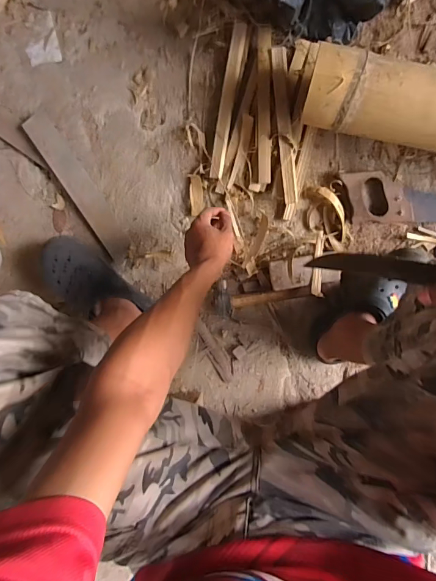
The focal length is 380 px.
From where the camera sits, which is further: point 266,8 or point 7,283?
point 7,283

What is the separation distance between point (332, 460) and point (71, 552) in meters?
0.29

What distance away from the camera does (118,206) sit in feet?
2.53

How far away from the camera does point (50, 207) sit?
0.80 metres

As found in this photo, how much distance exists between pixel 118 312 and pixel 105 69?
0.48 meters

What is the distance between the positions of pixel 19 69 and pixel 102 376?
736mm

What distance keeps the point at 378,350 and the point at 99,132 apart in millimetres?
656

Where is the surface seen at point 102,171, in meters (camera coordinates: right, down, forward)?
(-0.233, -0.239, 0.767)

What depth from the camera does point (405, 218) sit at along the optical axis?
71.0cm

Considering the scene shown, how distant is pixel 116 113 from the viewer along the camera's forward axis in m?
0.76

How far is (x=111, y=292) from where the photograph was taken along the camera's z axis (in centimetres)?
73.4

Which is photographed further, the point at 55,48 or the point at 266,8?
the point at 55,48

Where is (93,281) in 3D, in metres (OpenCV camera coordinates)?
(-0.237, -0.018, 0.724)

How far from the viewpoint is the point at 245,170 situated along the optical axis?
71.9 centimetres

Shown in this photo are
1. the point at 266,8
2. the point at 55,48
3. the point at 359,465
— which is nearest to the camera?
the point at 359,465

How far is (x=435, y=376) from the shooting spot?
15.48 inches

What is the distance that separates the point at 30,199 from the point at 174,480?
0.64m

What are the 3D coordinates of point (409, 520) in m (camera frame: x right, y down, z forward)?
(0.197, 0.238, 0.393)

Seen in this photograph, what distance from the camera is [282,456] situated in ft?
1.49

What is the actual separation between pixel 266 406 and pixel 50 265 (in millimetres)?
524

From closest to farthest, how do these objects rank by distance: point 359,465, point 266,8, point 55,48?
point 359,465 → point 266,8 → point 55,48

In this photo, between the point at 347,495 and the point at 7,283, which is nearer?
the point at 347,495

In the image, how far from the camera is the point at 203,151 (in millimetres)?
724
